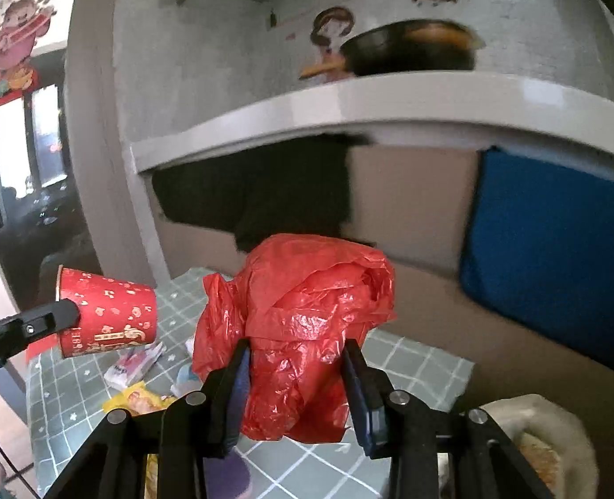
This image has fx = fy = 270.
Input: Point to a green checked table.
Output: (x=409, y=365)
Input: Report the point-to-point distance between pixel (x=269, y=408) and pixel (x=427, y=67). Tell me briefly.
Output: Looks like 58 centimetres.
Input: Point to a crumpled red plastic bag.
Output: (x=298, y=329)
